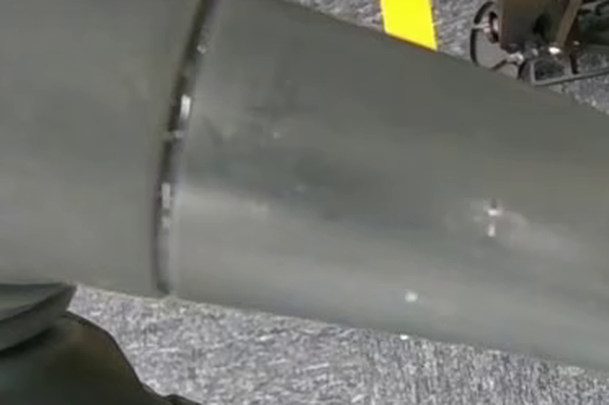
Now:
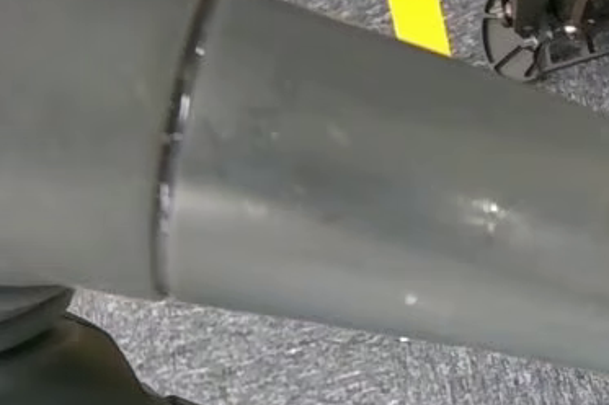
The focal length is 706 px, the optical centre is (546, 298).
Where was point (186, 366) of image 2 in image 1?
[157, 344]
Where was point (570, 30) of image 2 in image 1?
[554, 51]
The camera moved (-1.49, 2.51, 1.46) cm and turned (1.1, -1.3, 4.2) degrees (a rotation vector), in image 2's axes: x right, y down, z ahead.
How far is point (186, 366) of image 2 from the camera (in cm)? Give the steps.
Match in image 1: (157, 344)
Lens distortion: small
Without the rotation = (157, 344) rotated by (-1.1, 1.3, -4.2) degrees = (182, 384)
Parallax in y = 384 - 366 = 18 px
Pixels from centre = 384 - 298 = 86 px
Depth = (focal length * move down - pixels from centre * move ahead) / parallax = (706 * 2.51 - 86 * 1.46) / 18 = (1772.06 - 125.56) / 18 = 1646.5 / 18 = 91.5 cm
